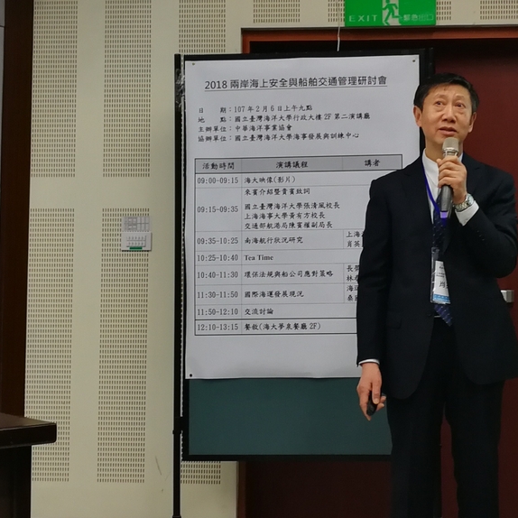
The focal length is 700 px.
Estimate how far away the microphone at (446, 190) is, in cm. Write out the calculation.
Edge pixels: (452, 136), (444, 213)
Real span across the view ≈ 21.3 cm
Span in pixels = √((452 - 444)² + (213 - 136)²) = 77 px
Distance from the camera = focal length × real span / span in pixels = 700 × 21.3 / 77 = 193.6 cm
